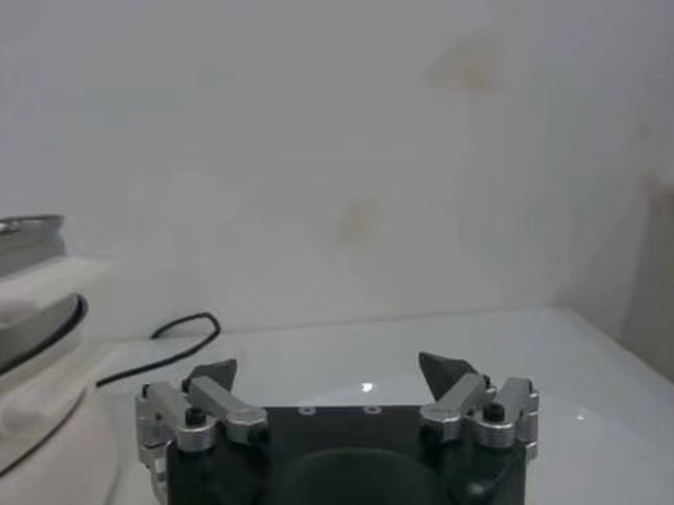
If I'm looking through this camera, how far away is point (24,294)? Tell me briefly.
Looking through the camera, point (24,294) is about 0.228m away.

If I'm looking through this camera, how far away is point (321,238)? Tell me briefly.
Looking through the camera, point (321,238) is about 0.604m away.

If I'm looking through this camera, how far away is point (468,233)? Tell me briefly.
Looking through the camera, point (468,233) is about 0.603m away.

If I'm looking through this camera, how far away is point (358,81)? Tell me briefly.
Looking through the camera, point (358,81) is about 0.553m away.

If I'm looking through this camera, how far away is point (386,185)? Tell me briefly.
Looking through the camera, point (386,185) is about 0.587m away.

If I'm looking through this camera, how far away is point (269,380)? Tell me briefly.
Looking through the camera, point (269,380) is about 0.500m away.

